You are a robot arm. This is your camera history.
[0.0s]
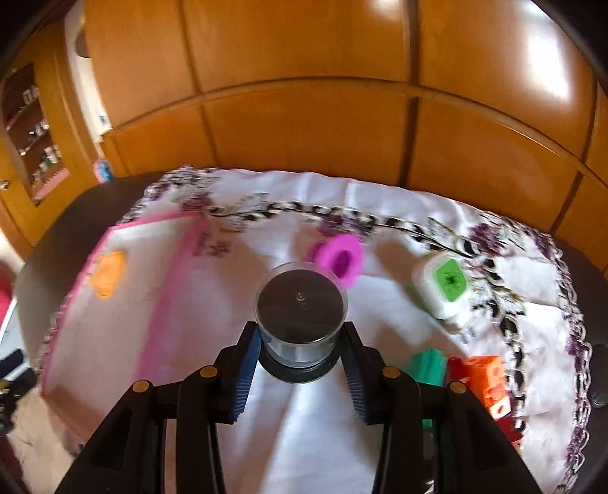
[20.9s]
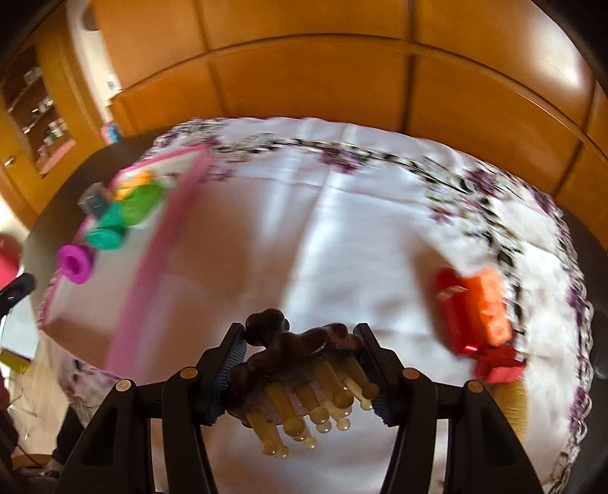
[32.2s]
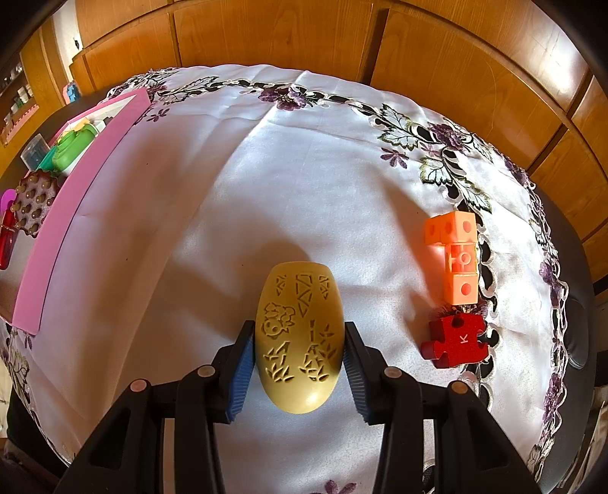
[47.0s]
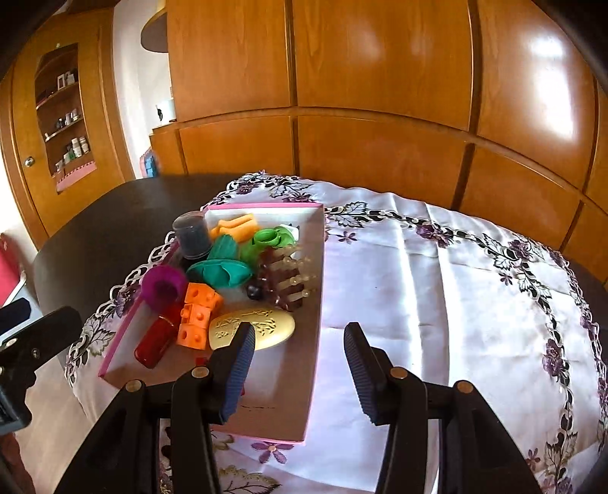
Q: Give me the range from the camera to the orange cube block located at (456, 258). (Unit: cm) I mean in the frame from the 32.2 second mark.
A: That's 12.2 centimetres.
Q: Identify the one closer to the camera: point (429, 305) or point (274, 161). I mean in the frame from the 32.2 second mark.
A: Point (429, 305) is the nearer one.
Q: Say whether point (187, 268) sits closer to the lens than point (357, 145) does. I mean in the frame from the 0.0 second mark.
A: Yep.
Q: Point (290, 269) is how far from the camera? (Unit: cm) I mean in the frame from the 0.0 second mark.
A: Roughly 11.5 centimetres from the viewpoint.
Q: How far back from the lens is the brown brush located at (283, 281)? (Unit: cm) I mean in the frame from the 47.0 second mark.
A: 19.8 centimetres.
